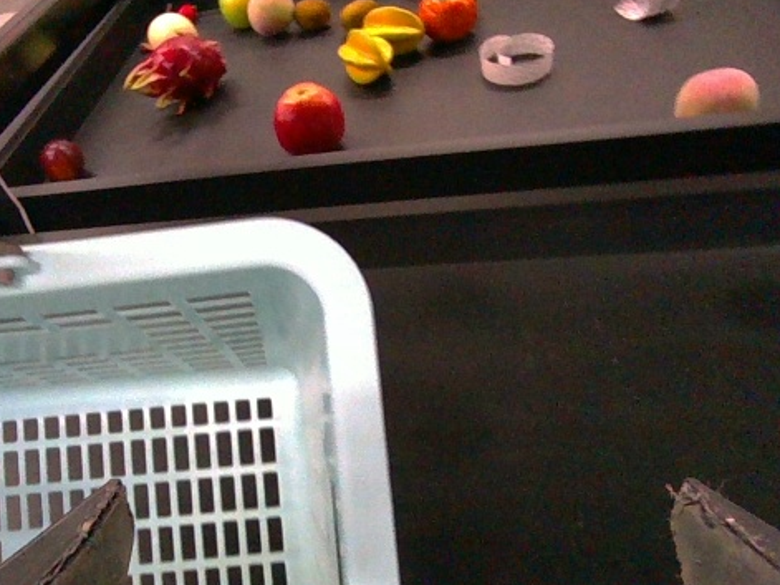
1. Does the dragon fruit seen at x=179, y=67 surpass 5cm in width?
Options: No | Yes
Yes
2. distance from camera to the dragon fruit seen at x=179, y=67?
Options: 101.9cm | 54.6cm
101.9cm
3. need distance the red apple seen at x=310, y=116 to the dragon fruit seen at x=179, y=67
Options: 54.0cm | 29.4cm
29.4cm
